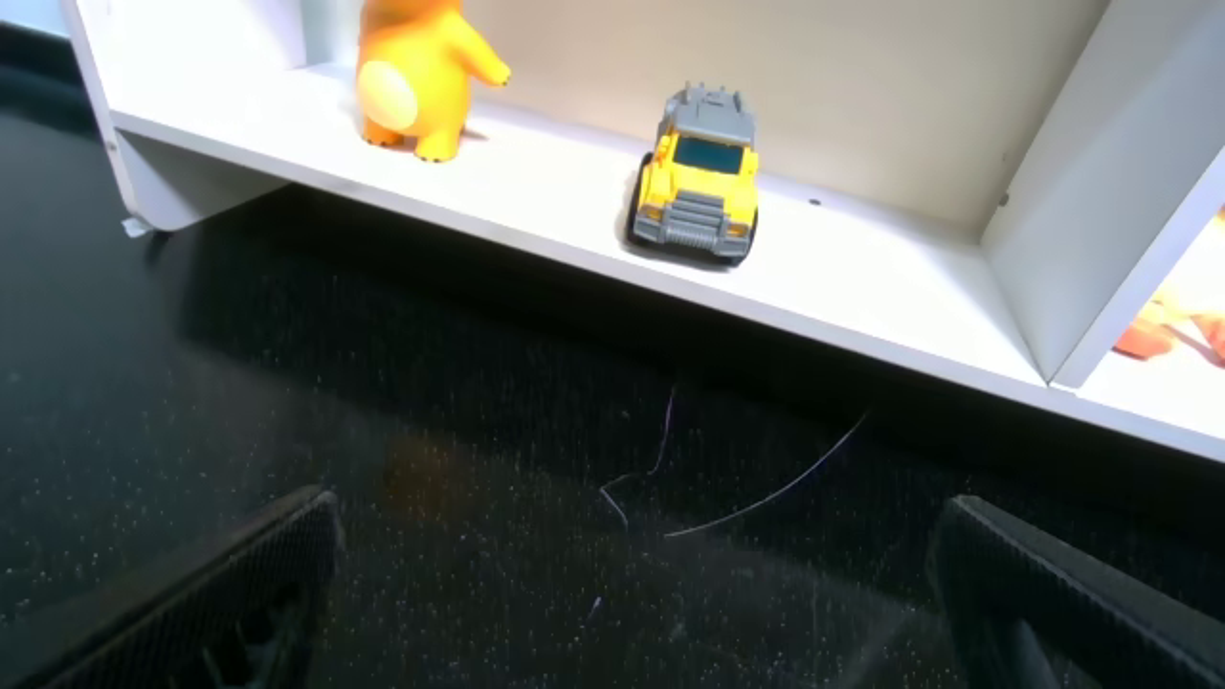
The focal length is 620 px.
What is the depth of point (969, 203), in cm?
42.4
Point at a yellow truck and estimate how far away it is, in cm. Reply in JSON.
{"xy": [695, 192], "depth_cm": 28.7}
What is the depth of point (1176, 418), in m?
0.27
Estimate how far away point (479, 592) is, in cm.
25.0
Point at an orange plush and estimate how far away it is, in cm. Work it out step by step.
Pixel: (427, 50)
Edges: (358, 81), (508, 81)
Span in the image = 508 - 358 = 150 px
Physical span ≈ 8.5 cm
Distance from the camera = focal length * physical span / span in the image = 620 * 8.5 / 150 = 35.1 cm
